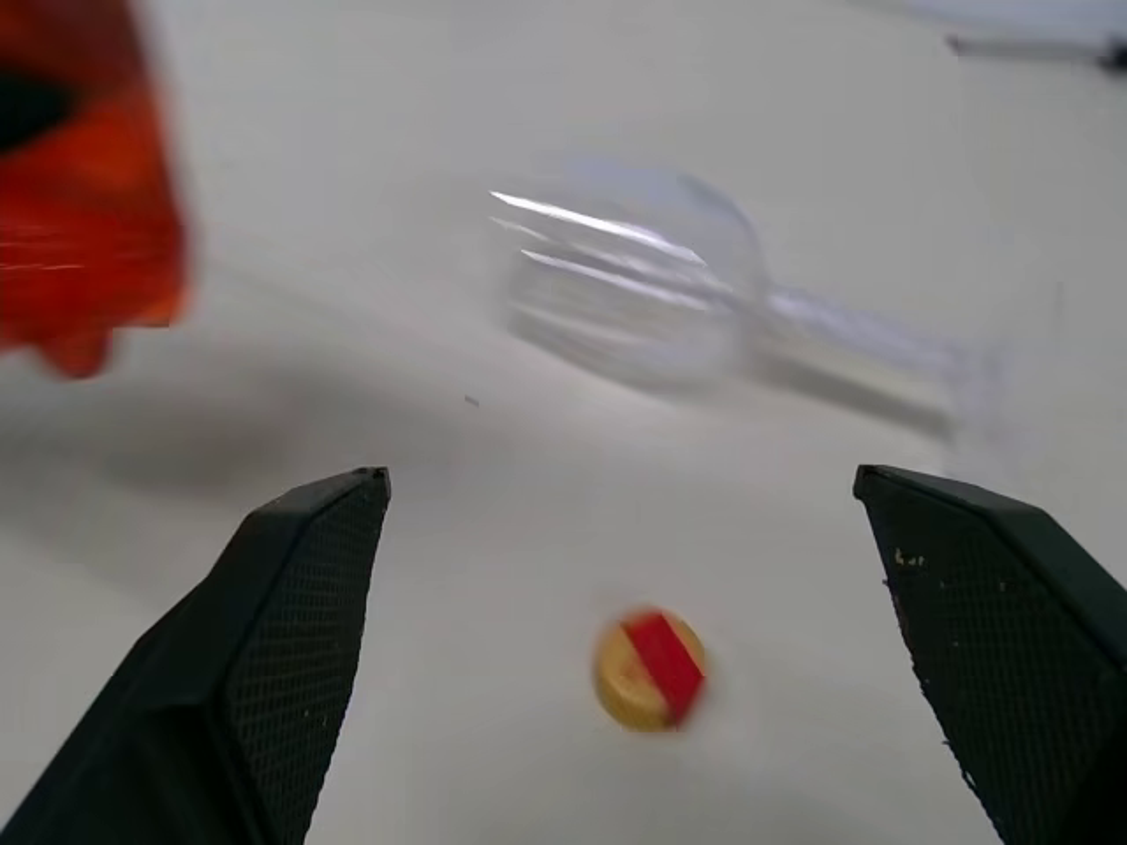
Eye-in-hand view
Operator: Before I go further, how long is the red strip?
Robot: 2.5 cm
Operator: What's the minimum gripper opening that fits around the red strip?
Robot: 1.2 cm
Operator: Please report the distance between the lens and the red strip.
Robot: 18.1 cm
